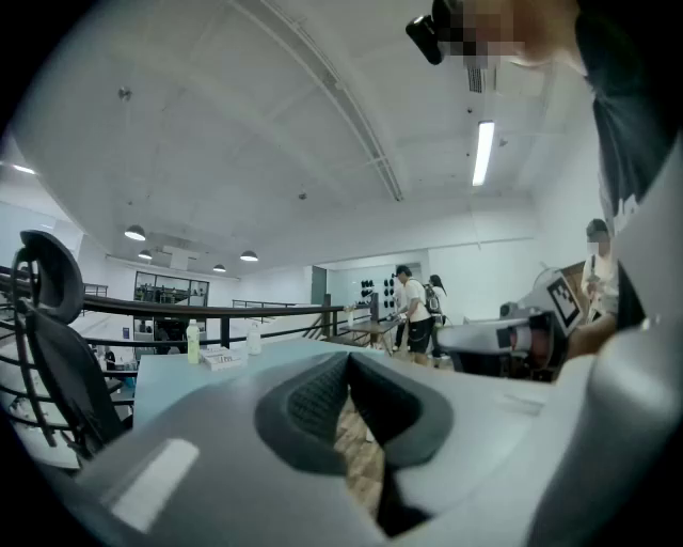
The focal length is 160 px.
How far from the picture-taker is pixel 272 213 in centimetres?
505.2

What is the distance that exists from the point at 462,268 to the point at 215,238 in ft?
29.814

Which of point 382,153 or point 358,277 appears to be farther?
point 358,277

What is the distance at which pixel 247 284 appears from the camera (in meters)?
6.348

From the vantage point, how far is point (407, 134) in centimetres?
232.4

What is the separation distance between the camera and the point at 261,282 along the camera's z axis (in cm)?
634.6

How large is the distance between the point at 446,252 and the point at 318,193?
384.1 centimetres

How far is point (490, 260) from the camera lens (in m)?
3.182

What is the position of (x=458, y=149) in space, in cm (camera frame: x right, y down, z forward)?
(228.5, -252.7, 239.5)

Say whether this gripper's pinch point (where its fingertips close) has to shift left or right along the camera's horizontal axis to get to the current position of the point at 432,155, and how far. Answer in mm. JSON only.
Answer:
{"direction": "right", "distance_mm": 1834}

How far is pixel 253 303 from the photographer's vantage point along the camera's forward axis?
6.059m

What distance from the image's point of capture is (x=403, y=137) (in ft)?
7.894

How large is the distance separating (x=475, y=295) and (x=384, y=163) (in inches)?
145.30

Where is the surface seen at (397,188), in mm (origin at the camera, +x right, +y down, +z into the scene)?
(1336, -2196, 3805)

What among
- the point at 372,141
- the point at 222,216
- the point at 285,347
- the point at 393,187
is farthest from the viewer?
the point at 222,216

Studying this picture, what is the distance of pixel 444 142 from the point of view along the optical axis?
2.340 m

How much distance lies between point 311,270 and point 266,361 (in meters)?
5.206

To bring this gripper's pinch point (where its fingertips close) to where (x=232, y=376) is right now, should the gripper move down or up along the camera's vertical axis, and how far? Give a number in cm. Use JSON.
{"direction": "down", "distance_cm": 43.8}

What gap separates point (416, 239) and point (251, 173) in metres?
4.551

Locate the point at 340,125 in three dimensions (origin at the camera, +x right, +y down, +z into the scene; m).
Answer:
(-0.091, -2.631, 2.279)

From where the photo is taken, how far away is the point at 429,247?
3.897 meters

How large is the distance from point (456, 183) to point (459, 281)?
2603 millimetres

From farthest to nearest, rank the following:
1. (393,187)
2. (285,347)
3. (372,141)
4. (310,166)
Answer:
(393,187), (310,166), (372,141), (285,347)

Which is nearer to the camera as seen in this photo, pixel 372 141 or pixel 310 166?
pixel 372 141

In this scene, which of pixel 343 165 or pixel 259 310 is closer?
pixel 259 310

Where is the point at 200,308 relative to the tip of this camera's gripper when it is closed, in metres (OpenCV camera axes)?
(-1.024, 0.192, 0.774)

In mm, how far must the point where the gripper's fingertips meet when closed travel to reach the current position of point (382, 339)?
4504
